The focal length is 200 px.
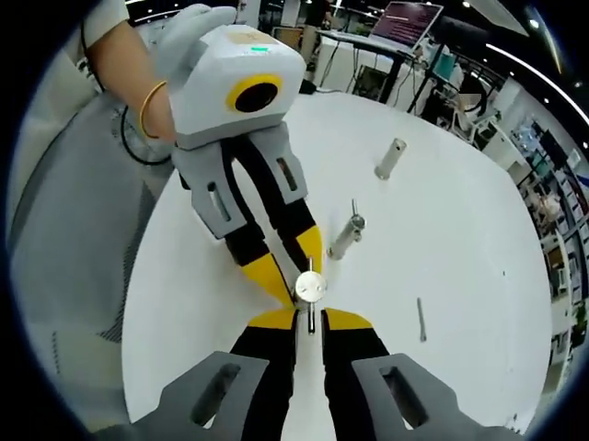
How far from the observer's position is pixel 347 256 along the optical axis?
19.7cm

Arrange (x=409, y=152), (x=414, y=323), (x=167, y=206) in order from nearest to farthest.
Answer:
(x=414, y=323)
(x=167, y=206)
(x=409, y=152)

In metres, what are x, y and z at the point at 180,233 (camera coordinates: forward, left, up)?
(0.179, 0.132, -0.010)

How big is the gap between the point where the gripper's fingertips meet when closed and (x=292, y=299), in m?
0.017

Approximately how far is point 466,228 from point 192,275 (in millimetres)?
398

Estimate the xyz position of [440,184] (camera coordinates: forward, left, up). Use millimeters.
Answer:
(294, -253, 75)

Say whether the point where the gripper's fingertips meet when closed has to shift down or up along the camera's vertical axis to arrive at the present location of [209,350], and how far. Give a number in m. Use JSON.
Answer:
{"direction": "down", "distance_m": 0.049}

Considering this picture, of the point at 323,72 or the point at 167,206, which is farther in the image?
the point at 323,72

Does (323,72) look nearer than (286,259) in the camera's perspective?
No

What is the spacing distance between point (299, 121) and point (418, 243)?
272mm

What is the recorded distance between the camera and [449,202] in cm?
27.4

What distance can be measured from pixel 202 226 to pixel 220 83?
16.5cm

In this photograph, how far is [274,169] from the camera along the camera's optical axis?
124 mm

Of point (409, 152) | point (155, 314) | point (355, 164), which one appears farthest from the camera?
point (409, 152)

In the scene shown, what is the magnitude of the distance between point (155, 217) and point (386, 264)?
10.62 inches

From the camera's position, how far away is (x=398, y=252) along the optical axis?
208 millimetres

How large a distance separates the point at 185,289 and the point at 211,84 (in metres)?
0.170

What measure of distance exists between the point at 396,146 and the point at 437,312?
0.213 metres

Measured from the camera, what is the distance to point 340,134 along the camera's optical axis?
309 millimetres

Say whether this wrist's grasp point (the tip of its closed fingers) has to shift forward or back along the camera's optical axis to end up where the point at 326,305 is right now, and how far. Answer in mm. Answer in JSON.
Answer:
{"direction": "forward", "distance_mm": 42}

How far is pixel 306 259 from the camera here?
0.138m

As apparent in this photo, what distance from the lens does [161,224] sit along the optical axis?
7.06 inches

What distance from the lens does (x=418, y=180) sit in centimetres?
28.4

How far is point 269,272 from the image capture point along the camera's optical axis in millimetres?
125

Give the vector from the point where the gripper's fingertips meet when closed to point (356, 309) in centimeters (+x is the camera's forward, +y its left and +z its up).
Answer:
(4.4, -4.6, -1.9)

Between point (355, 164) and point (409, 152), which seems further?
point (409, 152)

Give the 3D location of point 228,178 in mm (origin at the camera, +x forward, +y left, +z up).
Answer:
(109, 45, 28)
